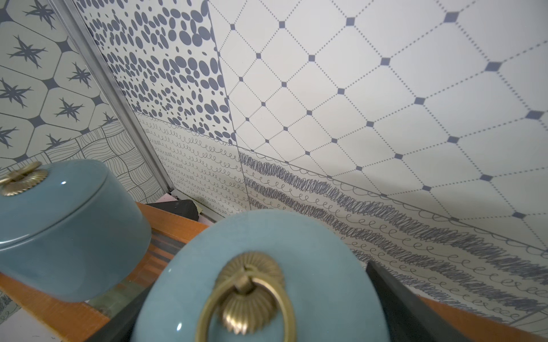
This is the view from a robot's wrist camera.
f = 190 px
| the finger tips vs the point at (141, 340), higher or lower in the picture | Higher. |
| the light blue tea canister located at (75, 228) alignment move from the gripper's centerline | 12.2 cm to the left / 0.3 cm up. |
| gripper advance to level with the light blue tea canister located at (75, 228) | 2.6 cm. |
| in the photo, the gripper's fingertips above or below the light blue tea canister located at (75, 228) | Below. |
